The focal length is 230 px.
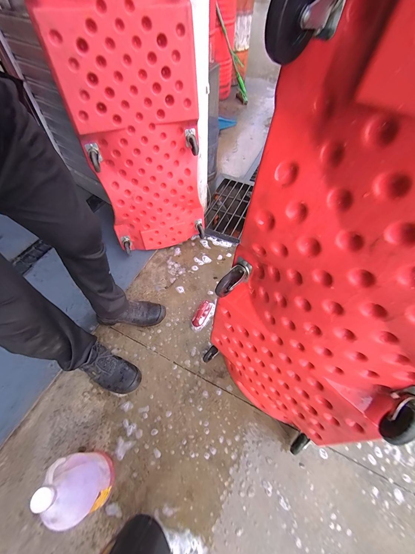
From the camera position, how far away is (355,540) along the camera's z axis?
66.1 cm

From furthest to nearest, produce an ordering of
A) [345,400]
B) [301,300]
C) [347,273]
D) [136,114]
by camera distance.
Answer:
[136,114] > [345,400] > [301,300] > [347,273]

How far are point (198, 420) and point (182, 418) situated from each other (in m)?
0.057

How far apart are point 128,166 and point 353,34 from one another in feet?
2.927

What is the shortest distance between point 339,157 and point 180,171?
0.889m

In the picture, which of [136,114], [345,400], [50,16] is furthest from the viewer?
[136,114]

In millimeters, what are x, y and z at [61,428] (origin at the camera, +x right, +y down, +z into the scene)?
(-510, 527, 809)

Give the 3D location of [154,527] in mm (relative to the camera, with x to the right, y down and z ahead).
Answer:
(-133, 636, 588)

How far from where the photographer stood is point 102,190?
1451mm

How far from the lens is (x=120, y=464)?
75.0 centimetres

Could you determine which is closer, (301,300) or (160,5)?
(301,300)

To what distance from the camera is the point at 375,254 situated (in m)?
0.283

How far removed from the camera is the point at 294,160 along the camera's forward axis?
31.6 cm

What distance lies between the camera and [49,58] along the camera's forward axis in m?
0.688

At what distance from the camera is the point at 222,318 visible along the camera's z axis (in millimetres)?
670

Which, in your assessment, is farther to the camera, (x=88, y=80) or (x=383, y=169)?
(x=88, y=80)

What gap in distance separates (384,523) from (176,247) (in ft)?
4.228

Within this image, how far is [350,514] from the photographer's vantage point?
69.3 cm

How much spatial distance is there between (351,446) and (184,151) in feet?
4.248

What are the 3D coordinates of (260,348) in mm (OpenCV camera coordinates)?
(140, 186, 607)

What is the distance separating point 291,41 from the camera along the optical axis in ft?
0.760

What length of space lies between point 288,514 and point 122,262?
46.07 inches

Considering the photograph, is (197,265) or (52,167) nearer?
(52,167)
